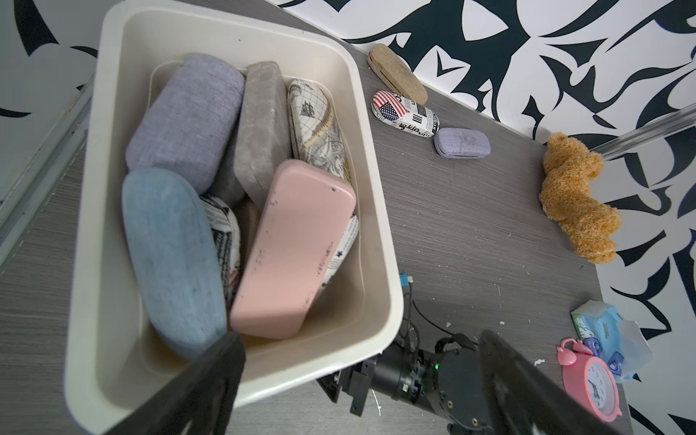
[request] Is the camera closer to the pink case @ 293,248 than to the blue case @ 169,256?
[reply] no
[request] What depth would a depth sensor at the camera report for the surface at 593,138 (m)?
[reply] 0.743 m
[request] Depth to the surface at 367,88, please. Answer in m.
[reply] 0.529 m
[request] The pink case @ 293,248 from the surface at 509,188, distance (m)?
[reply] 0.624 m
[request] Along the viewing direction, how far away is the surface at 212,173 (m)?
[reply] 0.200 m
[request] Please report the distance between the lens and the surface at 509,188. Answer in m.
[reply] 0.621 m
